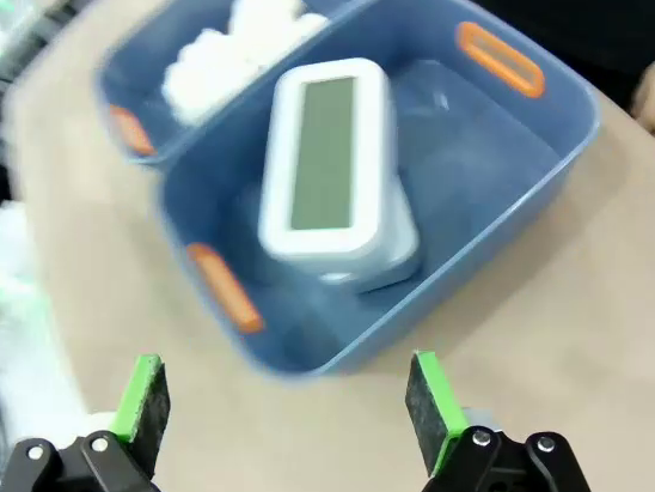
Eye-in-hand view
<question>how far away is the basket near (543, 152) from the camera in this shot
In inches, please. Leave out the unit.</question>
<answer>12.1</answer>
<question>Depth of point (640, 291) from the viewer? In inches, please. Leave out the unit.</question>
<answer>10.3</answer>
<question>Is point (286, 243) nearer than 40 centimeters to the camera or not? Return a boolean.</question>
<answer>True</answer>
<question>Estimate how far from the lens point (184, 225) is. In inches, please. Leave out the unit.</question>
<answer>12.7</answer>
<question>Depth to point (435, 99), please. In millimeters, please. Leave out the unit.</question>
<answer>354</answer>
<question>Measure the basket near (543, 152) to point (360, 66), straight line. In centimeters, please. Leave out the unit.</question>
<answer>16.0</answer>
